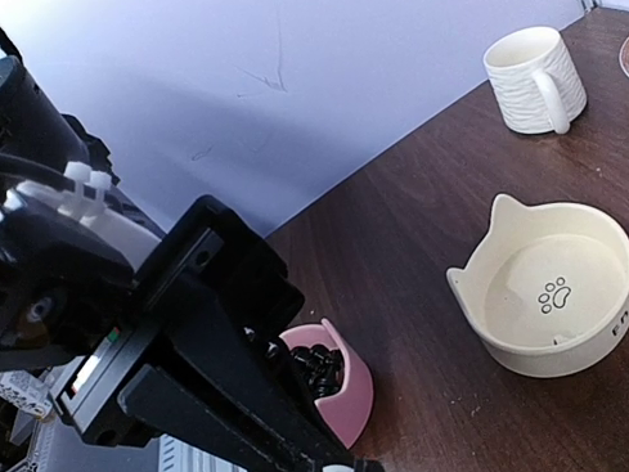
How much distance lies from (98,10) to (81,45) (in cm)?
5.5

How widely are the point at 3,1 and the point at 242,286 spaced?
24.59 inches

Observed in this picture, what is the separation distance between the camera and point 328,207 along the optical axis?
581mm

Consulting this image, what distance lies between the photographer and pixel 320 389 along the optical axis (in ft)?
1.10

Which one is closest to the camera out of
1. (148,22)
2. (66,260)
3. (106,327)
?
(66,260)

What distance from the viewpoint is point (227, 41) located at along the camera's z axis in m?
0.55

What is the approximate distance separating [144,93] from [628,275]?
0.60 meters

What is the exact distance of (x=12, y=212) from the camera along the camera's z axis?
0.217ft

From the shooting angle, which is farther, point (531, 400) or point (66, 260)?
point (531, 400)

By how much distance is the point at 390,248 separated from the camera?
0.44m

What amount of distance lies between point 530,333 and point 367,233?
0.809ft

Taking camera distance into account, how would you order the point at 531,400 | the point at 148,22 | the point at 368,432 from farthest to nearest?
the point at 148,22 → the point at 368,432 → the point at 531,400

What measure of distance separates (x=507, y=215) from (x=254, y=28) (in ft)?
1.39

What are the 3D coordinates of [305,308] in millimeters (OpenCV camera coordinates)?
(-10, 77, 464)

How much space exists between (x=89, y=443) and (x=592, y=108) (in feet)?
1.66

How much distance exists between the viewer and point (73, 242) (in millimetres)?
82

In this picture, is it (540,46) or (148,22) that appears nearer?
(540,46)

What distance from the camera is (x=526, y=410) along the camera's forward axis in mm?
245

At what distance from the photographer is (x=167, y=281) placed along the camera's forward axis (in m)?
0.14

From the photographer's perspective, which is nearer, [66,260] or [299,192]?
[66,260]

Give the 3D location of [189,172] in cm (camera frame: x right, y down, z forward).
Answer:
(-18.6, -9.4, 63.0)

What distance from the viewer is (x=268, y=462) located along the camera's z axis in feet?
0.39

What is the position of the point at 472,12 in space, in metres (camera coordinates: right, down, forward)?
(0.233, -0.337, 0.565)
